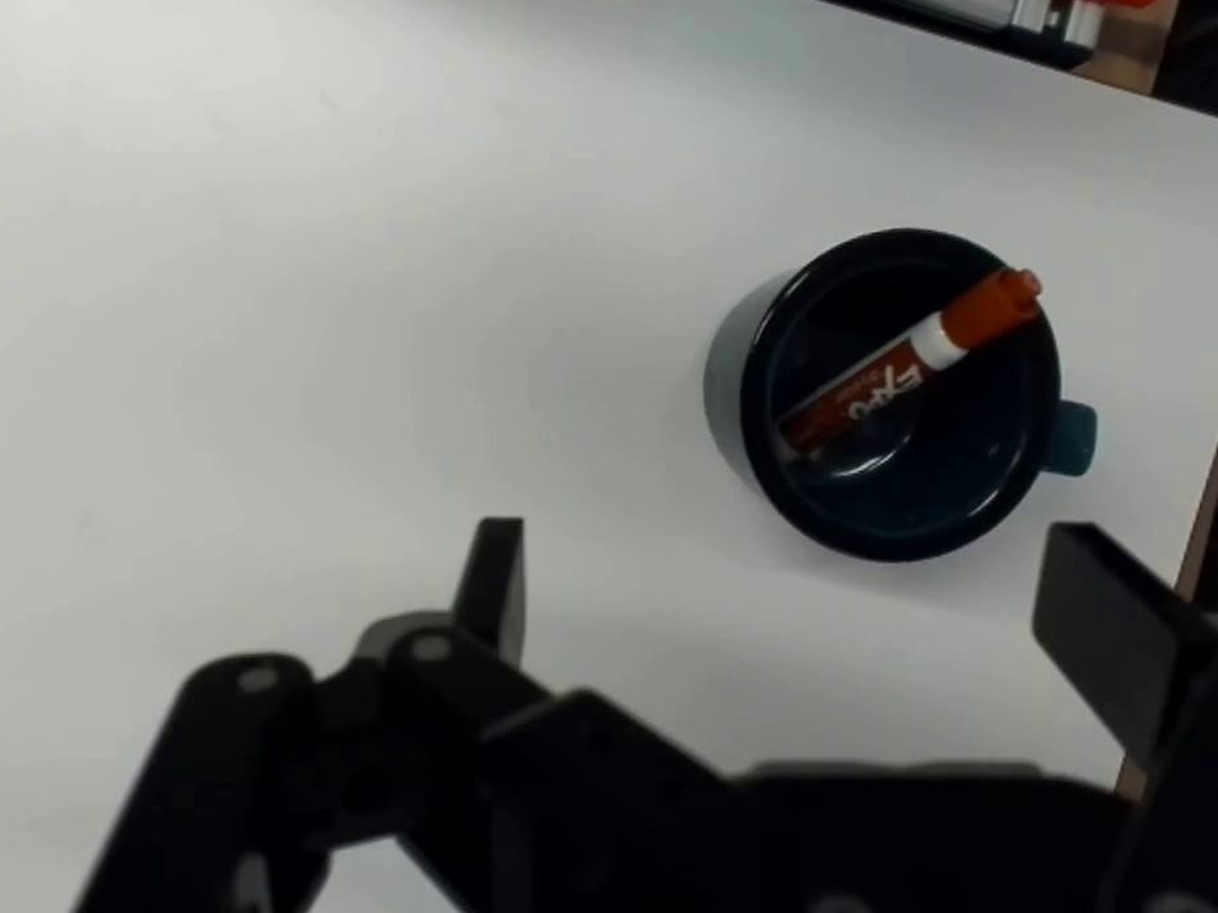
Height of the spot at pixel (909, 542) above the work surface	85 millimetres
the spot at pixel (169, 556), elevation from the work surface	0 millimetres
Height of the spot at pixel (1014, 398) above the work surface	82 millimetres
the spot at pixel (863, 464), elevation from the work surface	26 millimetres
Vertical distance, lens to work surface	382 millimetres
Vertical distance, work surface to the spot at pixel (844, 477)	28 millimetres
